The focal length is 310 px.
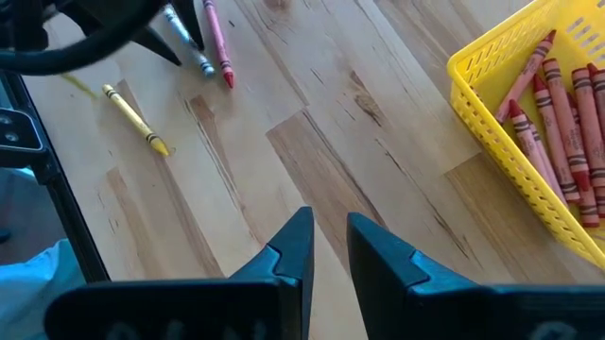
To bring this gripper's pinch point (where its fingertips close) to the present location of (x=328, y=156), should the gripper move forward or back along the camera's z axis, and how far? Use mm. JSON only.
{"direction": "forward", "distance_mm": 134}

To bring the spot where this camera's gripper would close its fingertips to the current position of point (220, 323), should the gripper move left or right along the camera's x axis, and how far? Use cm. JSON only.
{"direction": "left", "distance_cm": 2.1}

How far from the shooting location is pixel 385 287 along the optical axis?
7.0 cm

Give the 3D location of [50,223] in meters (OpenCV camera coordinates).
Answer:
(-1.042, 0.213, 1.222)

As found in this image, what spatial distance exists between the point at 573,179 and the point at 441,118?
0.092 metres

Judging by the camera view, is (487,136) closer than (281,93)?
Yes

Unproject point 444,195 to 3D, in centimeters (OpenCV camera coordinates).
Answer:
(10.0, 1.8, 22.5)

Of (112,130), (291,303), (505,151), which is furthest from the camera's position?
(112,130)

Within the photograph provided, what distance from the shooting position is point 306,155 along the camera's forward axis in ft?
0.806

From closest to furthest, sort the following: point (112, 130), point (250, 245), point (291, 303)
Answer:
point (291, 303) → point (250, 245) → point (112, 130)

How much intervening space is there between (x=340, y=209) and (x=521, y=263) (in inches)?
5.16

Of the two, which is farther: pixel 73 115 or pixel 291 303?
pixel 73 115

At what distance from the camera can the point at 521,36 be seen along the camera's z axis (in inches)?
7.76

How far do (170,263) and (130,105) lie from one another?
147 mm

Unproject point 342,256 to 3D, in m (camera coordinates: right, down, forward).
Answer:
(0.026, 0.065, 0.233)

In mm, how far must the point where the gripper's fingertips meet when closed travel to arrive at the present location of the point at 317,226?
132

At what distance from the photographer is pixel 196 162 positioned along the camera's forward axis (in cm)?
26.2

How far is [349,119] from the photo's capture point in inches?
9.55

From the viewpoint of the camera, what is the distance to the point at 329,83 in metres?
0.248

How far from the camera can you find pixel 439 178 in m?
0.227

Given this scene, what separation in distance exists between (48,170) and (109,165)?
6.1cm

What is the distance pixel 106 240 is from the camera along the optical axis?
0.269 m

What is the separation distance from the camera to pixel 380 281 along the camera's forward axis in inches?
2.88

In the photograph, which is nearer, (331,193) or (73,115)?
(331,193)

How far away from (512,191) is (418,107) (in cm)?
9.0

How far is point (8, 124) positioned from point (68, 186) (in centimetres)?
6.8

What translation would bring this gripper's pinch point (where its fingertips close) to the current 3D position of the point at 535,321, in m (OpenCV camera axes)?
(0.017, 0.000, -0.072)
